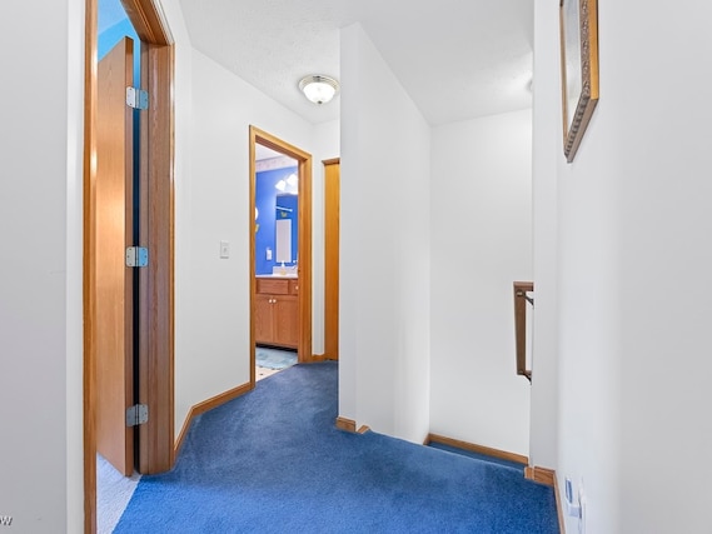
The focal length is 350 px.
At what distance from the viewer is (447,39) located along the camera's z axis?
2320mm

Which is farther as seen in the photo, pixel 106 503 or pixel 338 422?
pixel 338 422

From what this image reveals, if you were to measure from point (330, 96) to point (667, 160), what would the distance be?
2.81 meters

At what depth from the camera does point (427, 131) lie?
364 centimetres

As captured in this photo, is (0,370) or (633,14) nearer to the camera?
(633,14)

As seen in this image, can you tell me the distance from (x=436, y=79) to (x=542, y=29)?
4.08 ft

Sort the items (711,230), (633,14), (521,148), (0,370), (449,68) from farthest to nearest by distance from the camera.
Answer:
(521,148) > (449,68) > (0,370) > (633,14) > (711,230)

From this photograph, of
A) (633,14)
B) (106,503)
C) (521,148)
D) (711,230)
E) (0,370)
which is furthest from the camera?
(521,148)

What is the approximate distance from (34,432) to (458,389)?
347 cm

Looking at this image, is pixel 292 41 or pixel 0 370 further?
pixel 292 41

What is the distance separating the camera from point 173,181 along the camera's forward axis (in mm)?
1676

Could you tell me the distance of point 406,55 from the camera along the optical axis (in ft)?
8.19

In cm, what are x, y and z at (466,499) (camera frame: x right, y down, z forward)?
(47, 99, 152)

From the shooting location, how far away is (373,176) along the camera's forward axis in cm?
227

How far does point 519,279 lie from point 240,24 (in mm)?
3043

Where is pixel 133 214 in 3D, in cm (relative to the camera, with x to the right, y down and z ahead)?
(-105, -25, 162)

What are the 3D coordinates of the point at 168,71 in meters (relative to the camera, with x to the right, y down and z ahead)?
(-0.91, -0.94, 1.66)

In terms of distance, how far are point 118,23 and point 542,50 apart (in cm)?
235

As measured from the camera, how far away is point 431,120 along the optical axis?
142 inches

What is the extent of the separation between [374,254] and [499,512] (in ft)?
4.80

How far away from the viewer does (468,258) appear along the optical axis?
141 inches

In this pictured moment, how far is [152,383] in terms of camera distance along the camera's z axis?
5.31 ft

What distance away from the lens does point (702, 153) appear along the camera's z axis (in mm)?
365
